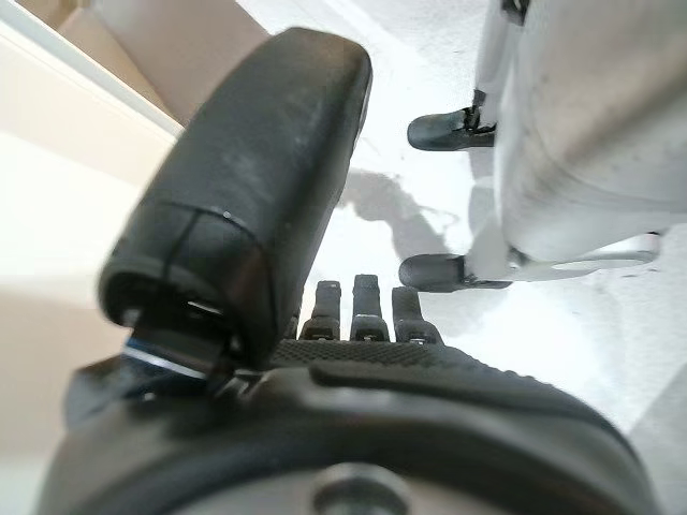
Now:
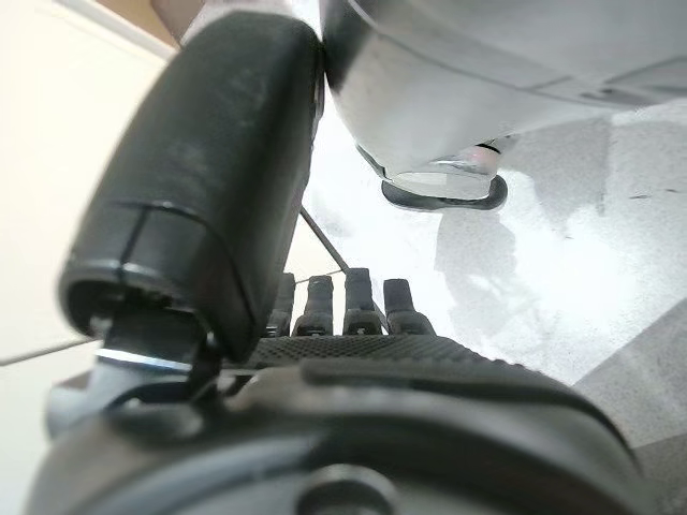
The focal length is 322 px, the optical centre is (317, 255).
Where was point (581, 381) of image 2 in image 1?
hidden
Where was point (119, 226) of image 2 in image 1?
moved
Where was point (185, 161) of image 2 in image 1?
moved
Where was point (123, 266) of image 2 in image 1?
moved
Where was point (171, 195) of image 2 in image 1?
moved
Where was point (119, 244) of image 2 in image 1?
moved
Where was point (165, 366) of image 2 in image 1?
moved
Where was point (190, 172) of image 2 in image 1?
moved
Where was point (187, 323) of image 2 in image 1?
on the gripper
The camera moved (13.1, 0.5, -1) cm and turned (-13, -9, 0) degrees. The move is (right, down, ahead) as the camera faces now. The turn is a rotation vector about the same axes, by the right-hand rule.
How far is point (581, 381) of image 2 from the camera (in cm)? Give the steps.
Match in image 1: hidden, so can't triangulate
Depth ≈ 47.7 cm
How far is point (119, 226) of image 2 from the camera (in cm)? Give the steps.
Match in image 1: it moved, so can't triangulate
Depth ≈ 4.8 cm
